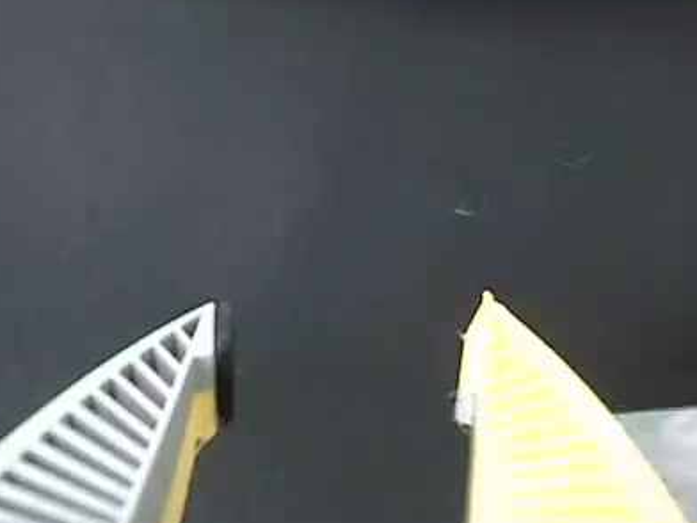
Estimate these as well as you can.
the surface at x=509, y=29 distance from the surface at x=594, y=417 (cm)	37
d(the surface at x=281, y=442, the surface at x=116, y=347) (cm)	9
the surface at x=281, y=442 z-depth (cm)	36
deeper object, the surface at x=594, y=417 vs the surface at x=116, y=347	surface at x=116, y=347
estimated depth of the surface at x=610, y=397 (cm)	38
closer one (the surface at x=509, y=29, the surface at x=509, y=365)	surface at x=509, y=365
